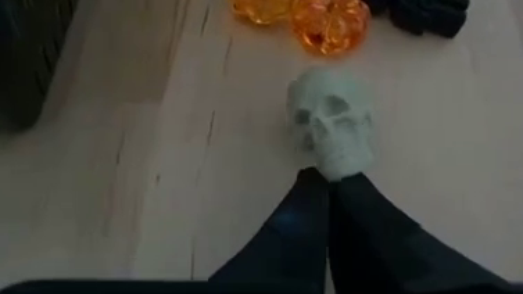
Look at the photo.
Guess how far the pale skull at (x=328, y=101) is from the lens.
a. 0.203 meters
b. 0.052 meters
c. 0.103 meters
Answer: c
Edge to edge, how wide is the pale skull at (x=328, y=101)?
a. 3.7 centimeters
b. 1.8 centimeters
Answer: b
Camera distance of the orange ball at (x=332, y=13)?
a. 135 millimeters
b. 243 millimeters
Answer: a
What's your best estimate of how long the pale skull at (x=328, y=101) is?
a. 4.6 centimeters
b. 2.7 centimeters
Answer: b
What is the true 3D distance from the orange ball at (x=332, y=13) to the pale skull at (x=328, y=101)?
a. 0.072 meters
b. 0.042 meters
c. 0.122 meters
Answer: b
